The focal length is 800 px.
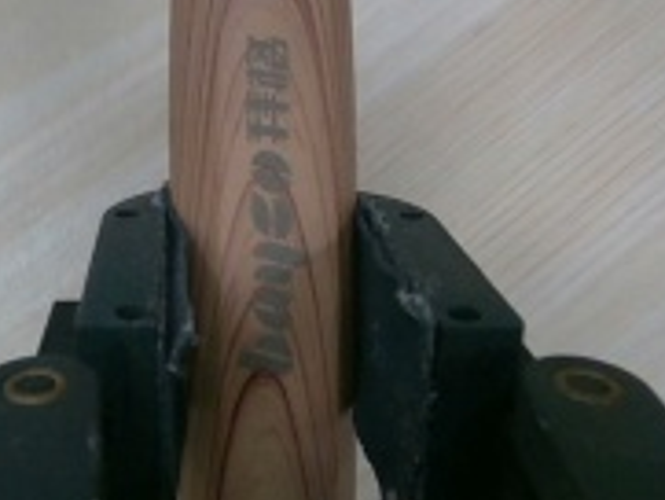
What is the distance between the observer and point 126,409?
0.252 feet

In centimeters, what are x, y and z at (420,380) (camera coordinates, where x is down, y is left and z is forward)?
(1.3, -0.8, 8.2)

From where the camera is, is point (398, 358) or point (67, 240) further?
point (67, 240)

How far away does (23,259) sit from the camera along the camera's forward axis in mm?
162

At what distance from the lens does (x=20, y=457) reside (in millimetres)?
61

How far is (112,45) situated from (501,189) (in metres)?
0.091

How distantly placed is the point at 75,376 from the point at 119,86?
0.111 meters

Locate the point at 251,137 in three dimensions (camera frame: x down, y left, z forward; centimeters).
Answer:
(-1.3, 1.0, 9.4)

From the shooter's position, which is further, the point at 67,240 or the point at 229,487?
the point at 67,240

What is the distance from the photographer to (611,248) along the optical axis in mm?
182

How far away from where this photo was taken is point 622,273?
0.182m

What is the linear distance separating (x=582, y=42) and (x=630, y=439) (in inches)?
5.35

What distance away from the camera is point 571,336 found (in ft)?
0.586

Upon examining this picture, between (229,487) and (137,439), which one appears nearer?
(137,439)

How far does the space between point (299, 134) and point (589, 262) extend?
0.341 feet

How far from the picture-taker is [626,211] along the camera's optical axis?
0.183 metres

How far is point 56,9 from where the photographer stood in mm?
170

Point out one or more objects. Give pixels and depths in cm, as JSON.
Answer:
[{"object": "wooden utensil", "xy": [266, 218], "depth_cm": 9.6}]
